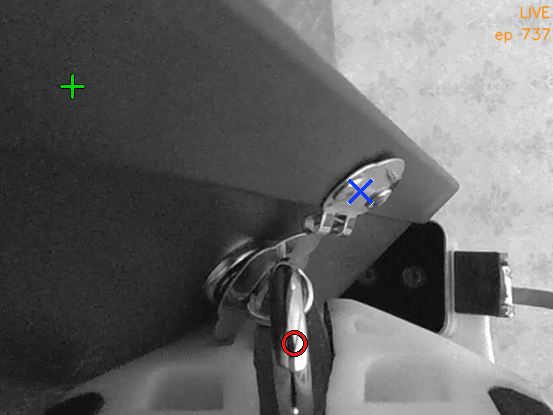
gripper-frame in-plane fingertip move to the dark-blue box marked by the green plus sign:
left 21 mm, up 55 mm
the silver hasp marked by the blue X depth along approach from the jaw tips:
13 mm
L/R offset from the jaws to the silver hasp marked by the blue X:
right 12 mm
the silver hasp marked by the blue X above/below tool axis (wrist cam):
up 21 mm
